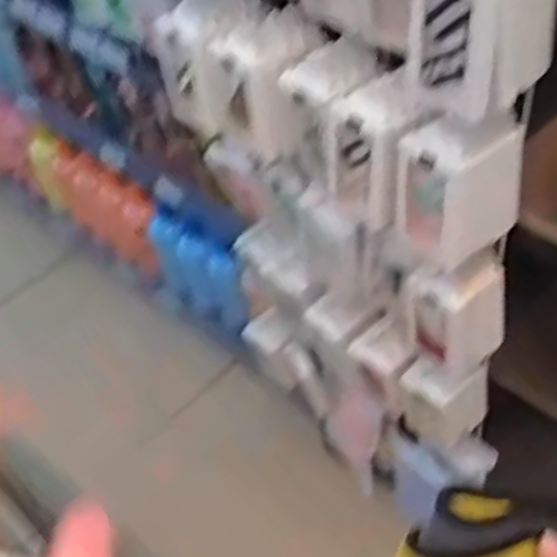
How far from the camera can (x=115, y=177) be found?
1830 millimetres

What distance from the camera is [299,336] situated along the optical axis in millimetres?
1190

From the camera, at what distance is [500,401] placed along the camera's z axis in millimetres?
1180

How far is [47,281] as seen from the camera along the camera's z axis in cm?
226.0

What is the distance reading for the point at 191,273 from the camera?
5.811ft

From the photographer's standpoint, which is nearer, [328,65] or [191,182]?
[328,65]

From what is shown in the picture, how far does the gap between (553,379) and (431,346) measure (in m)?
0.237

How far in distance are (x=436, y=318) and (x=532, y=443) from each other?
45.6 centimetres

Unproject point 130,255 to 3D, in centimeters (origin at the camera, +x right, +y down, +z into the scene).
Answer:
(-32.3, -5.1, 190.4)

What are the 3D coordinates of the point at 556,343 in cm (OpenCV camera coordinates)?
(35.2, 8.2, 98.5)

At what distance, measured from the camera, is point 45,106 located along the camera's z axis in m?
1.866

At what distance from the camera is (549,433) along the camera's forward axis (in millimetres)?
1176

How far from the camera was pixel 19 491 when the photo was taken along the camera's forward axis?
1.108 meters

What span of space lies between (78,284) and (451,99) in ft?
5.767

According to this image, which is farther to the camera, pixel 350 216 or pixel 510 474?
pixel 510 474

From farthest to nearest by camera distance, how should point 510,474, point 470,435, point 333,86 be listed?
point 510,474 > point 470,435 > point 333,86

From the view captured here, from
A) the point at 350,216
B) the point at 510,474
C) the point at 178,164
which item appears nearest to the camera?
the point at 350,216

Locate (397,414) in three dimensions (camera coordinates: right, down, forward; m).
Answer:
(0.164, 0.189, 1.103)

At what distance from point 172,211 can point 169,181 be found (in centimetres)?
6.6

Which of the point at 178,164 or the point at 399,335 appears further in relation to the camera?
the point at 178,164

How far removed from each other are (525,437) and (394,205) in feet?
1.865

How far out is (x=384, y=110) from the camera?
75.0 centimetres

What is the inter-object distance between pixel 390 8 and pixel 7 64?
1.384 m
